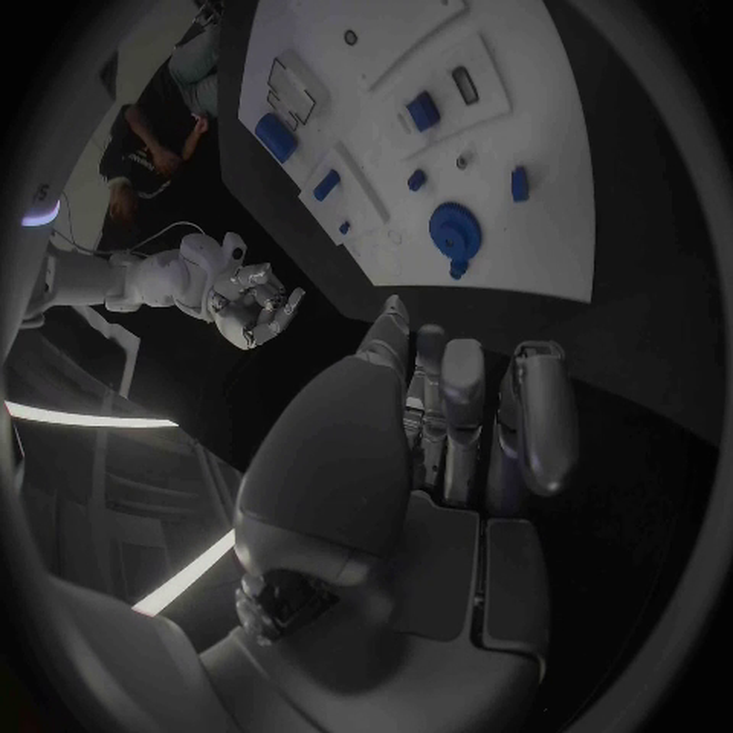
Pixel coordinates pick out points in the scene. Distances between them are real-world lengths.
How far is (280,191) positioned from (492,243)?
405 millimetres

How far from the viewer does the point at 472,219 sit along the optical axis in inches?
7.01

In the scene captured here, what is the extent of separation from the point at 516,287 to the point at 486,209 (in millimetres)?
88

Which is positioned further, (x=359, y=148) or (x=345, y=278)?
(x=345, y=278)

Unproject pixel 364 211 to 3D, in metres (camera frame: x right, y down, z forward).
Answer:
(-0.008, -0.173, 0.256)

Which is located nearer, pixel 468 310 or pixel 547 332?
pixel 547 332

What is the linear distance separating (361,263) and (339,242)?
0.063 meters

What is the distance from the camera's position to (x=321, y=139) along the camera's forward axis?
200mm

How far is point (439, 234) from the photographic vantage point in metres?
0.210

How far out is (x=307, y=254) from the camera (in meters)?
0.526

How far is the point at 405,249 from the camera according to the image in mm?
294

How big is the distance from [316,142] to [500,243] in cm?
24.6

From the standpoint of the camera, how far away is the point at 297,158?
24.3 cm

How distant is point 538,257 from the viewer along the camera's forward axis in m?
0.157

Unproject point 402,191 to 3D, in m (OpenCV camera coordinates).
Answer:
(0.039, -0.167, 0.211)

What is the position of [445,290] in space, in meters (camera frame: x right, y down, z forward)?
(0.120, -0.098, 0.310)

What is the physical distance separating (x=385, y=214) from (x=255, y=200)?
0.411m

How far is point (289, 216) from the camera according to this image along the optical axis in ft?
1.355

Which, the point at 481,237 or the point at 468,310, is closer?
the point at 481,237

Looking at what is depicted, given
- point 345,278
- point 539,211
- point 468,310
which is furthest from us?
point 345,278

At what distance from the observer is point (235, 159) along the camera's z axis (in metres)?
0.318

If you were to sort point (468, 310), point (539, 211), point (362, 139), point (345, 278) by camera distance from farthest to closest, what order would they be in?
point (345, 278)
point (468, 310)
point (362, 139)
point (539, 211)
